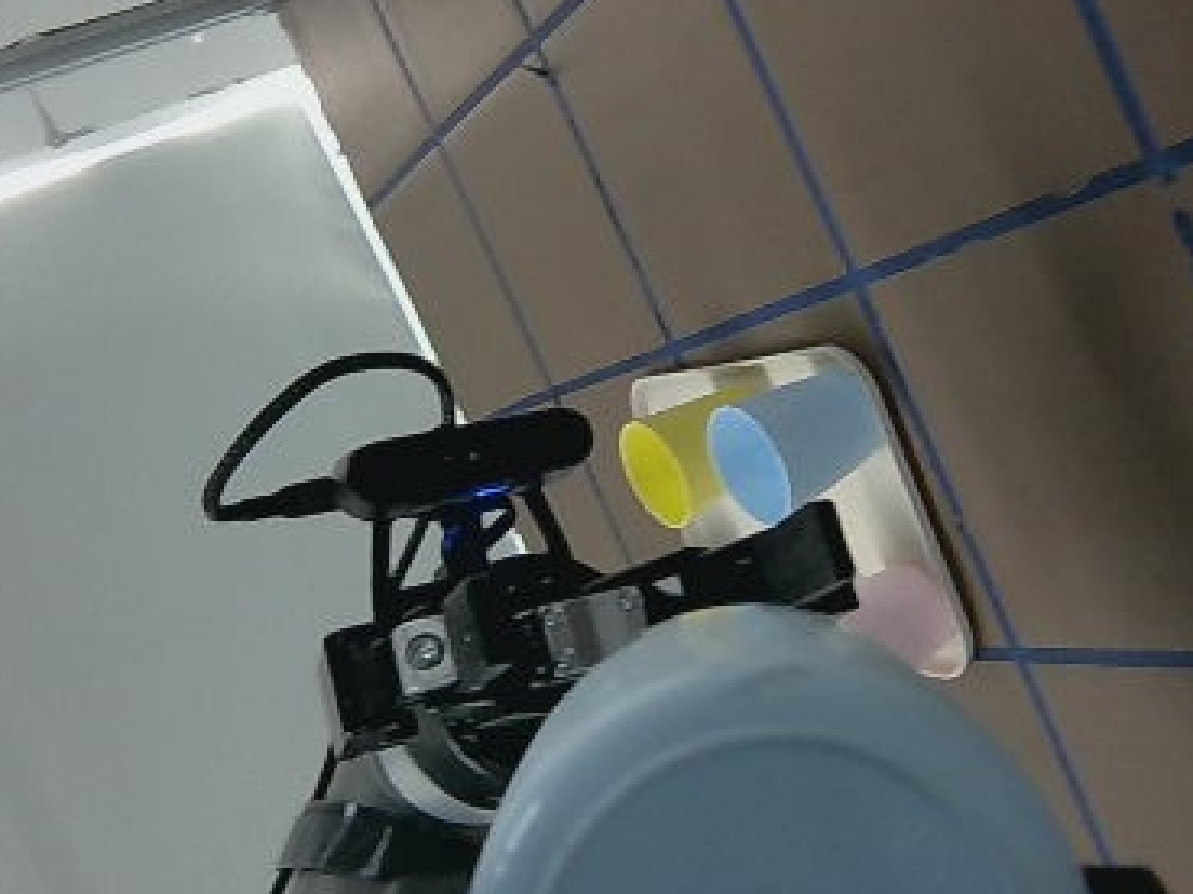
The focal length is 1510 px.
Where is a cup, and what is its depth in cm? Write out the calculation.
Position in the image: (786, 445)
Edges: (720, 477), (878, 410)
Size in pixels = √((878 - 720)² + (477 - 410)²) = 172 px
True size ≈ 10.5 cm
Depth = focal length · true size / size in pixels = 1510 · 10.5 / 172 = 92.2 cm
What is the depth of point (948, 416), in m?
0.84
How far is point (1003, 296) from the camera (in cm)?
76.0
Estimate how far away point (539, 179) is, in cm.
114.2
